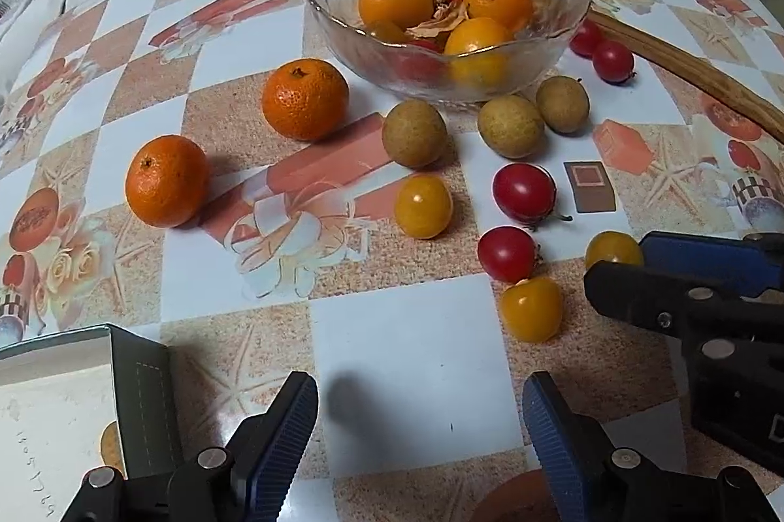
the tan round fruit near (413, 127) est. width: 2.4 centimeters
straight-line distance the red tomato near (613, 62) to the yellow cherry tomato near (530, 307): 13.9 centimeters
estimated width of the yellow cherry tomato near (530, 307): 2.1 centimeters
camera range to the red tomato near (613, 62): 16.6 centimeters
